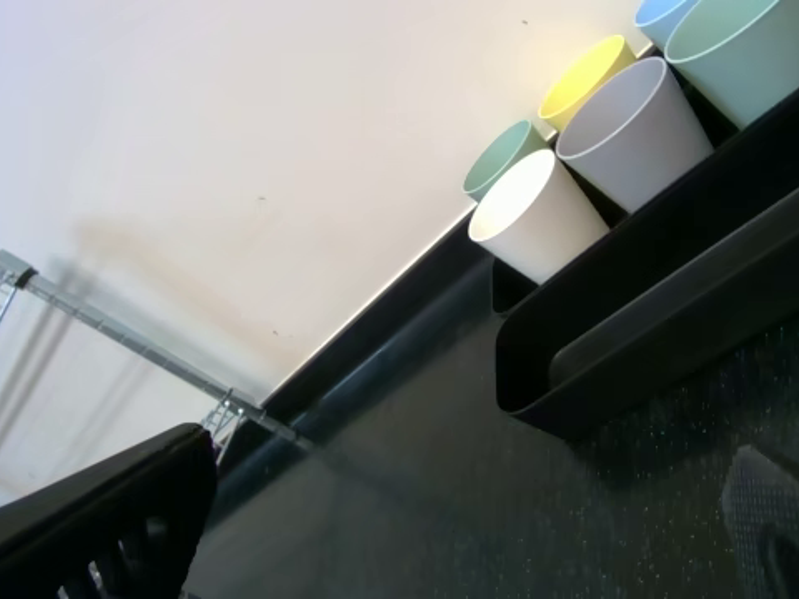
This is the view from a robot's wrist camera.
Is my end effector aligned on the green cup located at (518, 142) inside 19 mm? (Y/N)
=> N.
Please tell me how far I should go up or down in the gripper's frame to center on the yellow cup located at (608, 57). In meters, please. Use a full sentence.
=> The gripper's vertical error to the yellow cup located at (608, 57), expressed in its own frame, is 0.058 m up.
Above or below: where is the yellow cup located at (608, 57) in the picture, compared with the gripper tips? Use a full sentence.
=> In the picture, the yellow cup located at (608, 57) is above the gripper tips.
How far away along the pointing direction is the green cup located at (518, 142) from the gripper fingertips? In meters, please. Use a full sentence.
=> The axial distance from the jaws to the green cup located at (518, 142) is 0.382 m.
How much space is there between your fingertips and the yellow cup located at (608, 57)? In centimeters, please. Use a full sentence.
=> The gap from the gripper tips to the yellow cup located at (608, 57) is around 38.3 cm.
